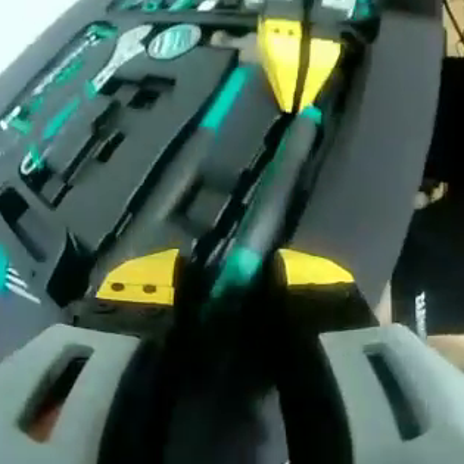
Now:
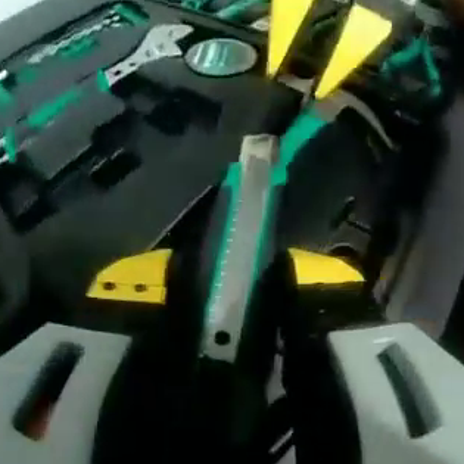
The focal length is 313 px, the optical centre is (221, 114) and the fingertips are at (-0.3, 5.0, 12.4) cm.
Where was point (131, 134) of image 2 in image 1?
[118, 118]
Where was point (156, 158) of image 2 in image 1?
[137, 128]
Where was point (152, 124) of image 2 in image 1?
[133, 107]
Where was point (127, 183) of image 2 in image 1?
[118, 151]
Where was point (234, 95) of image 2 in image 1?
[187, 67]
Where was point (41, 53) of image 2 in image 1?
[42, 84]
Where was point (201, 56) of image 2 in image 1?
[159, 46]
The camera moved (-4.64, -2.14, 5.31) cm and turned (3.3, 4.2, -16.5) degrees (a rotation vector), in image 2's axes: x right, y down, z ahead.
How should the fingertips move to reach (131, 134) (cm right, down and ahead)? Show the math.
Same point in image 1: (118, 118)
Lens distortion: too large to triangulate
Depth ≈ 19.2 cm
Right of the camera ≈ -5.7 cm
Down from the camera ≈ 1.3 cm
From the fingertips = (right, down, depth) − fingertips = (-5.7, 1.3, 19.2) − (-0.3, 5.0, 12.4) = (-5.4, -3.7, 6.8) cm
If I closed now, would that point be between the fingertips? no
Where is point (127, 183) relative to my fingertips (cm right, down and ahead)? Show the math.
Same point in image 1: (118, 151)
Lens distortion: small
With the camera's turn undone = (118, 151) rotated by (-3.3, -4.2, 16.5) degrees = (82, 135)
Parallax in y = 135 − 183 = -48 px
Pixels from centre = 135 − 114 = 21 px
Depth = (focal length × move down − pixels from centre × move ahead) / parallax = (313 × (-2.14) − 21 × 5.31) / (-48) = (-669.82 − 111.51) / (-48) = -781.33 / (-48) = 16.3 cm
Right of the camera ≈ -5.1 cm
Down from the camera ≈ 3.8 cm
From the fingertips = (right, down, depth) − fingertips = (-5.1, 3.8, 16.3) − (-0.3, 5.0, 12.4) = (-4.8, -1.2, 3.9) cm
If I closed now, would that point be between the fingertips? no
